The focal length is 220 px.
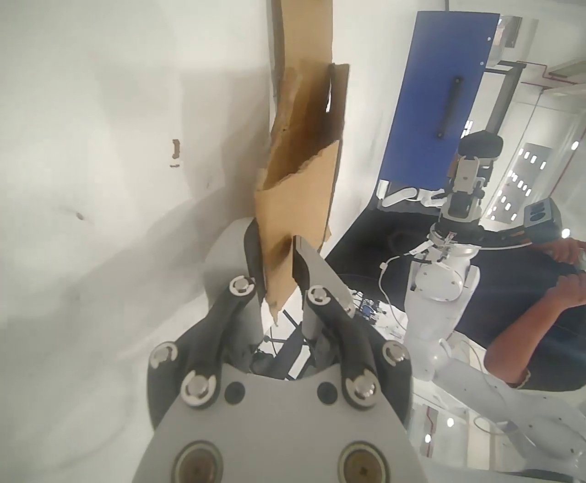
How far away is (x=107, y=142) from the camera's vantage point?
0.072 meters

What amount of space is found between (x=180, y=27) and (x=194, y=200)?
0.069 metres

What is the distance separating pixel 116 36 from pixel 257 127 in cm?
7.8

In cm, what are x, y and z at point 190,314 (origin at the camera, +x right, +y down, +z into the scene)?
(-5.8, 4.5, 13.4)

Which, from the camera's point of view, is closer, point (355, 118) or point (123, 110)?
point (123, 110)

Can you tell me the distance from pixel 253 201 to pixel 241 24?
0.092m

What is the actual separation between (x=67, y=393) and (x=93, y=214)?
3.05 inches

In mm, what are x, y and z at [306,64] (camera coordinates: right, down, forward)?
(14, -113, 135)

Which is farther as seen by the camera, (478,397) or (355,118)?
(478,397)

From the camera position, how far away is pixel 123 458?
0.120 meters

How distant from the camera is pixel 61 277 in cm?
7.2

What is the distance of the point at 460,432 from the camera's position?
9.405 feet

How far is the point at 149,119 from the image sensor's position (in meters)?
0.081

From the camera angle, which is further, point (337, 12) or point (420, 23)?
point (420, 23)

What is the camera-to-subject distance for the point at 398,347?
7.3 cm

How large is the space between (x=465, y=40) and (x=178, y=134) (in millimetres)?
686

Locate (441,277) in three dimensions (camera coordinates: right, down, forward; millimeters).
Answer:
(275, 64, 375)

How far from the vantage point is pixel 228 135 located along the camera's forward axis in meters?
0.115

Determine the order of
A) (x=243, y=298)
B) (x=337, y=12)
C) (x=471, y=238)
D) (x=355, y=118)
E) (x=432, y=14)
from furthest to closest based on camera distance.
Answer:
(x=432, y=14) > (x=471, y=238) > (x=355, y=118) > (x=337, y=12) > (x=243, y=298)

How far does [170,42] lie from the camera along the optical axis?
7.7 centimetres

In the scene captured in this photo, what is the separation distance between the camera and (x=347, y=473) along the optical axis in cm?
4.5

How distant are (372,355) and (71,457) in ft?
0.490

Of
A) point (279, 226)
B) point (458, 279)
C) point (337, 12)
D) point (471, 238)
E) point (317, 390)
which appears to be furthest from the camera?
point (458, 279)
